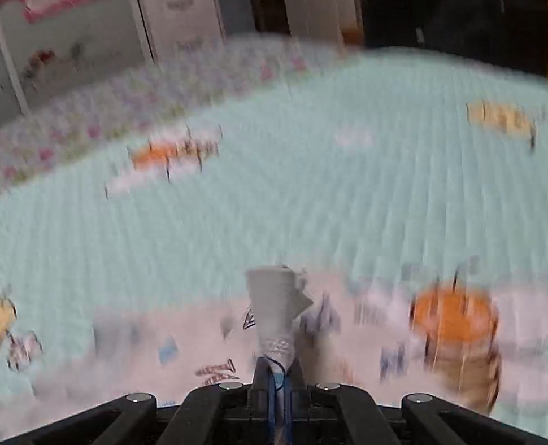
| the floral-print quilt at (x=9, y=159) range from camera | 29.5 in |
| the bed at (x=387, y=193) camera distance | 13.8 in |
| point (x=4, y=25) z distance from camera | 64.5 in |
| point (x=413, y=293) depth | 9.7 in |
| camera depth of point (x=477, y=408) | 6.8 in |
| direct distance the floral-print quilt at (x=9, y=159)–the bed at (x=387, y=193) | 30.2 in |
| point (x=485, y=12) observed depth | 40.6 in |
